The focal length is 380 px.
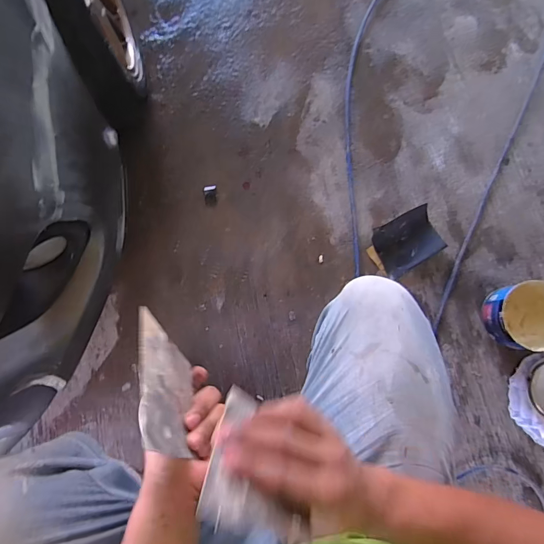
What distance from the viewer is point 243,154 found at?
908mm

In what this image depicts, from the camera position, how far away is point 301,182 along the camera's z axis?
0.88 metres

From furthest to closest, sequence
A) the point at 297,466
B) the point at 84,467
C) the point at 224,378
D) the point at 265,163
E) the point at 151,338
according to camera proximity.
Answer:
1. the point at 265,163
2. the point at 224,378
3. the point at 84,467
4. the point at 151,338
5. the point at 297,466

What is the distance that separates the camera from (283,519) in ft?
0.86

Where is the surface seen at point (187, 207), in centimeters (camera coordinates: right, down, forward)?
(-20.0, -15.2, 88.4)

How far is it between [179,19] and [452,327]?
3.435 feet

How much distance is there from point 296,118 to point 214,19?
1.257ft

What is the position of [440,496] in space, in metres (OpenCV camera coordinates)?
(0.149, 0.198, 0.332)

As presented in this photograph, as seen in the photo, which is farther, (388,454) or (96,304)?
(96,304)

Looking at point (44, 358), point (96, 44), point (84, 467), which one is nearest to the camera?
point (84, 467)

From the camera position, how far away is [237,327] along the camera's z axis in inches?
32.33

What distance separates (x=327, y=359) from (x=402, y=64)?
0.82 metres

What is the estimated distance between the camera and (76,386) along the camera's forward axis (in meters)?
0.82

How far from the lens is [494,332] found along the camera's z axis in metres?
0.78

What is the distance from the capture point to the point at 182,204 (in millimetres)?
886

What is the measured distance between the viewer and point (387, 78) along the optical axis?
3.101ft

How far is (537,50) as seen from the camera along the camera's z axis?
3.186 feet

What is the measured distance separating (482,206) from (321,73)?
1.664ft

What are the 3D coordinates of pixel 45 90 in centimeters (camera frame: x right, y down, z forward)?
(-25.8, -20.6, 42.7)

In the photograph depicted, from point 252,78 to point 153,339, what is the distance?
80.8cm

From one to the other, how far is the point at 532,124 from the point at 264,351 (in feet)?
2.79

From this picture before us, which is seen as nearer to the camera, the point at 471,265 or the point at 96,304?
the point at 96,304

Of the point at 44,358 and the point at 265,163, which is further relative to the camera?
the point at 265,163
